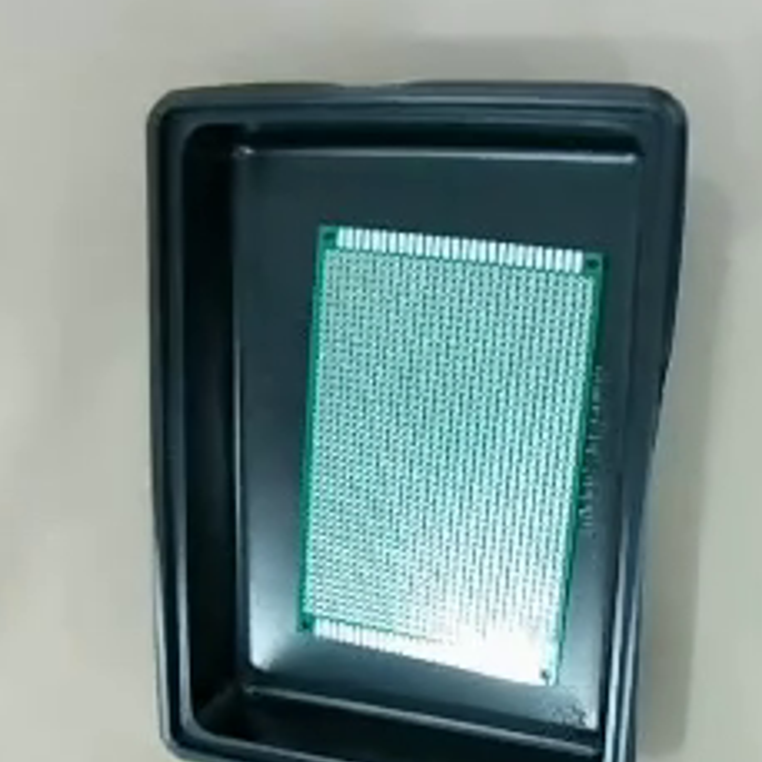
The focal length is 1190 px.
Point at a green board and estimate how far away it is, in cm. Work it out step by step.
Location: (454, 347)
Edge pixels: (420, 657), (463, 240)
Size in pixels = √((463 − 420)² + (657 − 240)²) = 419 px
Actual size ≈ 11.9 cm
Depth = focal length × actual size / size in pixels = 1190 × 11.9 / 419 = 33.8 cm
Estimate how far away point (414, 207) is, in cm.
31.1
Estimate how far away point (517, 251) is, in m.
0.305
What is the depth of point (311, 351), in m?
0.329
